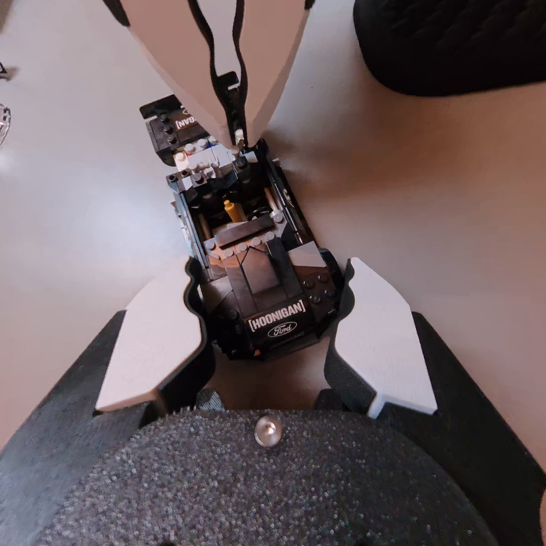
| the surface at (496, 386) camera range | 4.9 inches |
| distance from camera to the surface at (36, 197) | 6.7 inches |
| camera-to-surface at (400, 376) distance | 2.5 inches |
| foreground pick, the surface at (340, 371) vs the surface at (179, 168) | the surface at (340, 371) |
